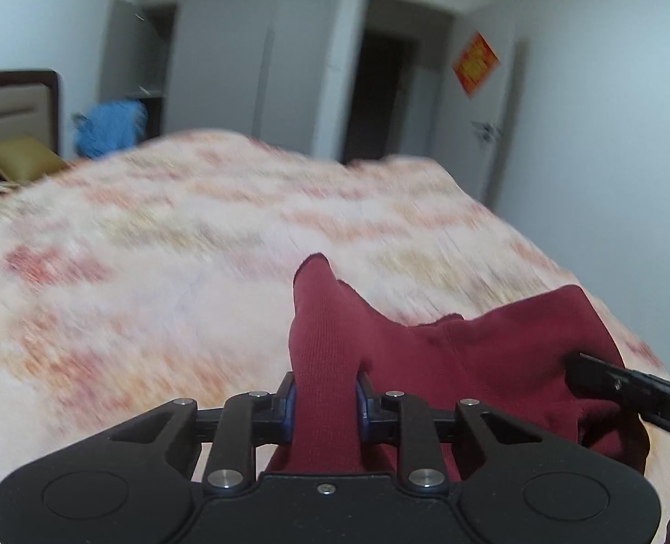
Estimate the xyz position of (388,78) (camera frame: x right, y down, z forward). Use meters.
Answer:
(0.696, -2.510, 3.893)

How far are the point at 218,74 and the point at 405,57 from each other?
2.582m

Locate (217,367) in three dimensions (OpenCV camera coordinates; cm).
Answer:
(-11.1, 8.9, 30.4)

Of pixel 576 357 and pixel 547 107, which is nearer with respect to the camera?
pixel 576 357

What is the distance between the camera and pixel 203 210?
26.85 inches

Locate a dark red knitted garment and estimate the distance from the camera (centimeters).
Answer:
(483, 348), 21.2 centimeters

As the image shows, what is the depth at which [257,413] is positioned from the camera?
10.0cm

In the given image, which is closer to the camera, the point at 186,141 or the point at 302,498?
the point at 302,498

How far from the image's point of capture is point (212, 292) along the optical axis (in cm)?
41.7

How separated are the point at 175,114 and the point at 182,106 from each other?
93mm

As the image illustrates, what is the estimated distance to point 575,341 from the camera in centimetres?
18.9

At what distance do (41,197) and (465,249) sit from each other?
1.052 metres

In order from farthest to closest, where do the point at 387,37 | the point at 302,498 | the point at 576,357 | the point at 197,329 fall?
the point at 387,37 > the point at 197,329 > the point at 576,357 > the point at 302,498

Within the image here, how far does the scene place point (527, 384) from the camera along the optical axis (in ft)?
0.624

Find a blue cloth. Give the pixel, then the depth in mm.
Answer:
[112, 128], 1971 mm

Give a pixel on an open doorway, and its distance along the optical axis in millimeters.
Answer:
[382,96], 4002 millimeters

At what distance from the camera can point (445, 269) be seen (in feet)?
1.911

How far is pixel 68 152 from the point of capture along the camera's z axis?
1.828 metres

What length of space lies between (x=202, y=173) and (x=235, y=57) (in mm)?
1937

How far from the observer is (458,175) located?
2.407 metres
